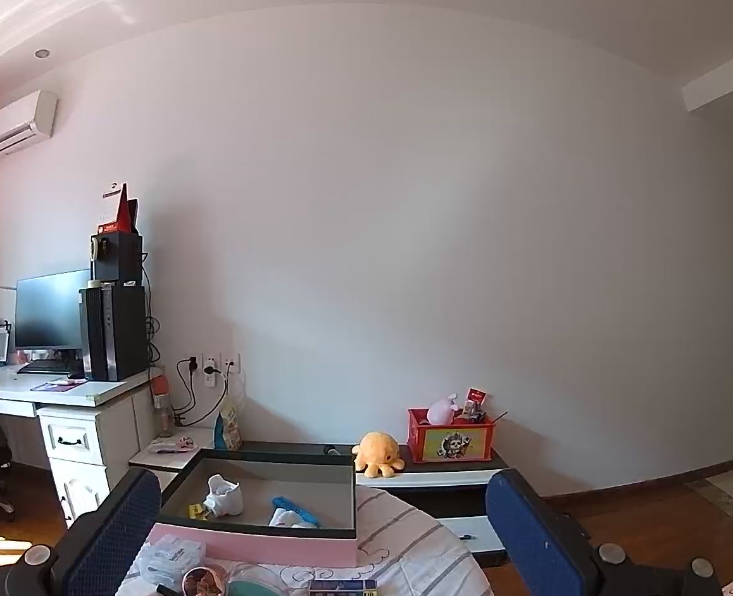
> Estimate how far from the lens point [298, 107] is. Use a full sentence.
From the lens, point [298, 107] is about 1.62 metres away.
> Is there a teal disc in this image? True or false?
true
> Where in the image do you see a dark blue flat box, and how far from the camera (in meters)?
[344, 588], 0.34 metres
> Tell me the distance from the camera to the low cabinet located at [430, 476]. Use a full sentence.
From the lens, the low cabinet located at [430, 476] is about 1.28 metres away.
